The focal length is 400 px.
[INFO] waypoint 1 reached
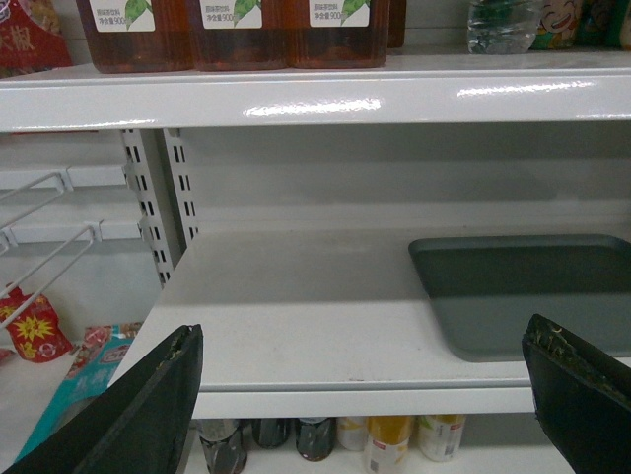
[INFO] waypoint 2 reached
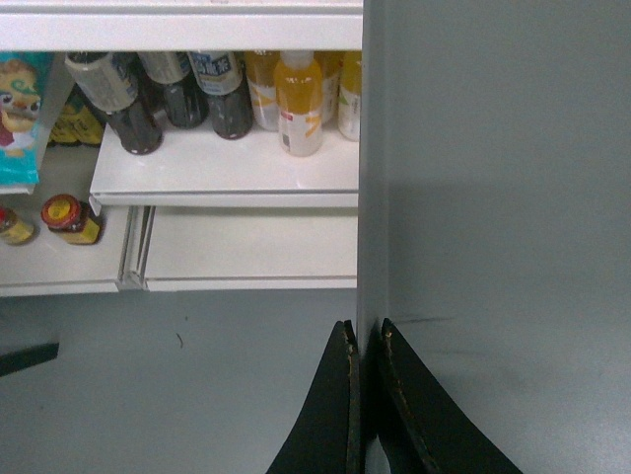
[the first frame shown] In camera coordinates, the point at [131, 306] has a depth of 77cm.
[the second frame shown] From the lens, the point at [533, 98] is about 13cm away.
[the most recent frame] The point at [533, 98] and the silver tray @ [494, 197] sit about 4cm from each other.
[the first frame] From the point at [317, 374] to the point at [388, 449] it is 23cm.
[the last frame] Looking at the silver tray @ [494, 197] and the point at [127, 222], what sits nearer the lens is the silver tray @ [494, 197].
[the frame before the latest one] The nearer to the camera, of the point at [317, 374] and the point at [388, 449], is the point at [317, 374].
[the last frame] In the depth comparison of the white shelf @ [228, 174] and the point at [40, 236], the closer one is the white shelf @ [228, 174].
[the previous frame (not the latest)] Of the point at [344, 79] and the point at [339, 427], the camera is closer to the point at [344, 79].
